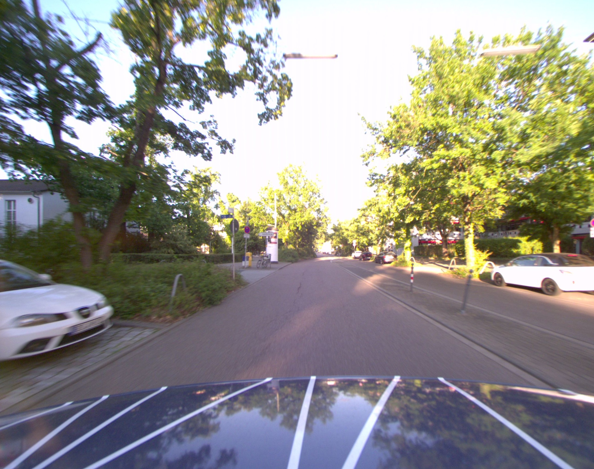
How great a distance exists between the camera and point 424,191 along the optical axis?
16.0 m

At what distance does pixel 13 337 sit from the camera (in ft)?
10.9

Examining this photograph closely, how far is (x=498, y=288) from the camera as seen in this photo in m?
10.1

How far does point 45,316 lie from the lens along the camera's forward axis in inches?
144

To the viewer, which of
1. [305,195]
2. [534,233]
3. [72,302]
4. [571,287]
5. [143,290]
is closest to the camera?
[72,302]

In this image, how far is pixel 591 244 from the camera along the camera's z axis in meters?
26.5

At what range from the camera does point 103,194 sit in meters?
23.7

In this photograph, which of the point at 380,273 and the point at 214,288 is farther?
the point at 380,273

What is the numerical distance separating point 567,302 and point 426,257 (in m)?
33.8

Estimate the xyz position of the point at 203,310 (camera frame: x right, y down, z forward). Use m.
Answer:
(-2.57, 2.13, 6.96)

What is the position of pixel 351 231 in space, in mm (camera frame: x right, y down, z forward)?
(11701, -543, 51649)

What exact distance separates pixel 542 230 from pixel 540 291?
10.2 metres

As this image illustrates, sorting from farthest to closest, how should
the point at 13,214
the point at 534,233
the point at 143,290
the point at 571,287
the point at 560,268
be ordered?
1. the point at 13,214
2. the point at 534,233
3. the point at 560,268
4. the point at 571,287
5. the point at 143,290

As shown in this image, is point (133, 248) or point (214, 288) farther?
point (133, 248)

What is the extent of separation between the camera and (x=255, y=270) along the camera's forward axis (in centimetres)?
2020

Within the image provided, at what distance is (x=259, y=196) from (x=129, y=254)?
65.9 feet

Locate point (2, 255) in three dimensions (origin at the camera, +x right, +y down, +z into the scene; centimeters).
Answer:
(-793, 59, 727)

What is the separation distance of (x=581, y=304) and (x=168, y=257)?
2440 cm

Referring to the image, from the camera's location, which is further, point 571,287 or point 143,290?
point 571,287

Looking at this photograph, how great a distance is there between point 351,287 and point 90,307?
8896 mm

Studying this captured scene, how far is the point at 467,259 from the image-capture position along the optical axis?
47.0ft

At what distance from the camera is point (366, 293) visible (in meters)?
9.11

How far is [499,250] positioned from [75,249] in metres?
31.8
